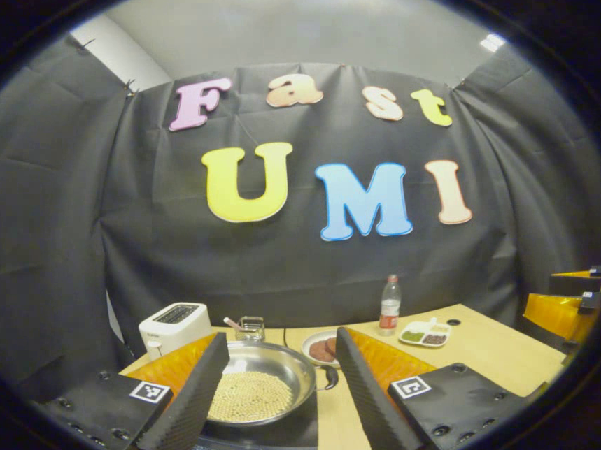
The range from the camera to the pot located at (259, 390) is 33.0 centimeters.
Along the camera's viewing axis, the point at (175, 105) is 89.5 centimeters out.
Comparing the point at (399, 211) and the white toaster located at (174, 326), the smaller distance from the camera belongs to the white toaster located at (174, 326).
The point at (376, 106) sits deeper in the scene than the point at (315, 365), by 43.1 centimeters.
A straight line from the point at (175, 105) to the white toaster located at (174, 326) would be 117.7 centimeters long.
The depth of the point at (137, 248) is 75.0 centimeters.
Looking through the camera, the point at (115, 186) is about 77.1 centimeters away.
